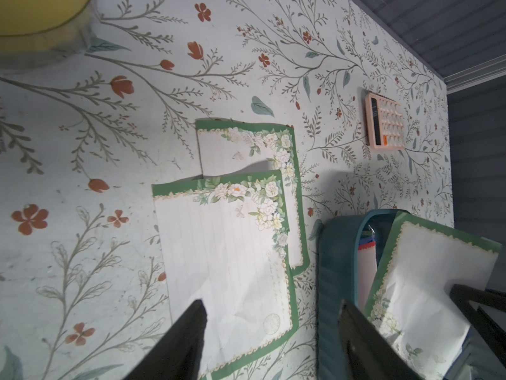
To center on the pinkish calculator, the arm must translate right.
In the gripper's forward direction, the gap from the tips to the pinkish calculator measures 31.4 centimeters.
